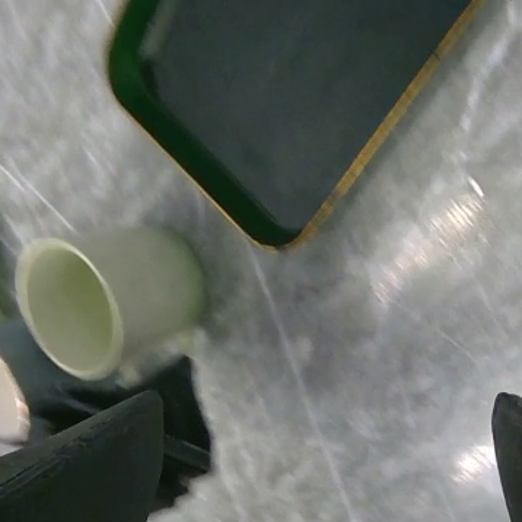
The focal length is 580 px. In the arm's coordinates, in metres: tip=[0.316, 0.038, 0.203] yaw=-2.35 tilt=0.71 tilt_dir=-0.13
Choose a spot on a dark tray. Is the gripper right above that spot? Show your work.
Dark tray: at (273, 92)
Spot straight below the gripper: (506, 267)
Error right in the picture ≈ -0.143 m
Error up in the picture ≈ 0.094 m
Picture right, in the arm's axes = (cos(yaw), sin(yaw)) = (cos(-2.35), sin(-2.35)) = (-0.703, -0.711)
Picture up, in the arm's axes = (-sin(yaw), cos(yaw)) = (0.711, -0.703)
Move = error right × picture right + error up × picture up = -0.143 × (-0.703, -0.711) + 0.094 × (0.711, -0.703) = (0.167, 0.036) m
New position = tip + move = (0.316, 0.038) + (0.167, 0.036) = (0.483, 0.074) m
Distance to move = √(0.167² + 0.036²) = 0.171 m
Lined up (within 0.02 m)? 0.171 ≥ 0.02, so no
